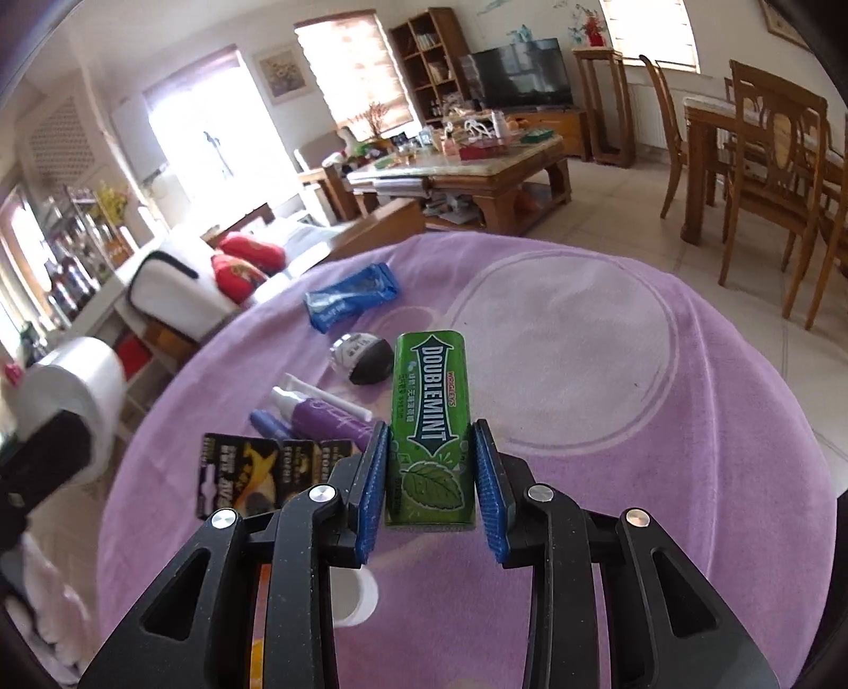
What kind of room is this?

A living and dining room in a home.

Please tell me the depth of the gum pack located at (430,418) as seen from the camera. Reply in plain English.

The picture puts the gum pack located at (430,418) at a depth of 11.0 centimetres.

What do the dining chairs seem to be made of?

They seem to be made of wood.

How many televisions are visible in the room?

There is one television.

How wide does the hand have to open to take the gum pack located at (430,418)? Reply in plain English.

The span of the gum pack located at (430,418) from edge to edge is 2.7 centimetres.

